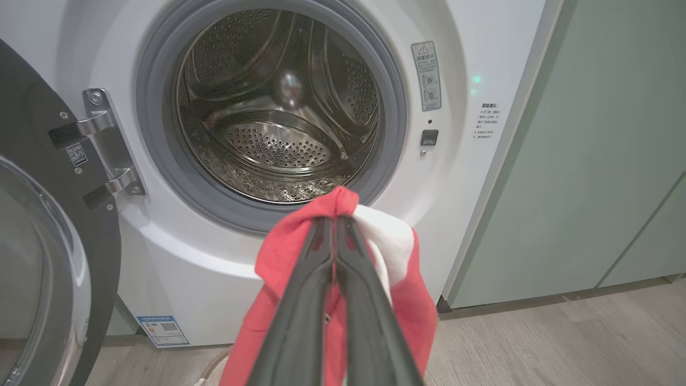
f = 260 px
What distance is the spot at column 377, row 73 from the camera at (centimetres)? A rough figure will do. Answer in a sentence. The z-distance from the camera to the spot at column 377, row 73 is 31 cm.
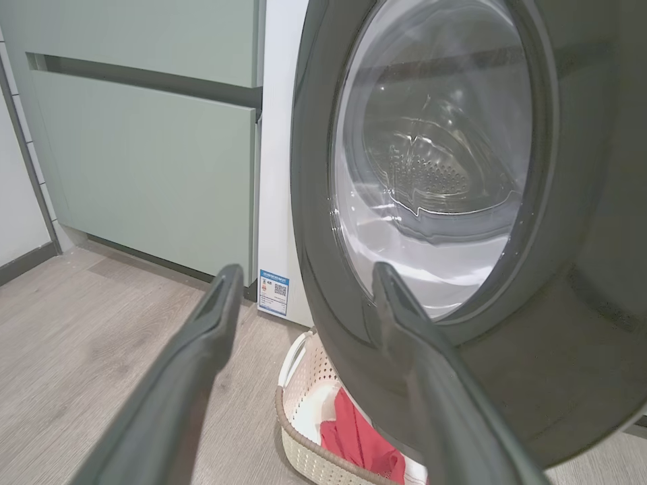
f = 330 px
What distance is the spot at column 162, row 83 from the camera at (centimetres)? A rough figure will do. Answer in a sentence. The z-distance from the camera to the spot at column 162, row 83 is 55 cm.
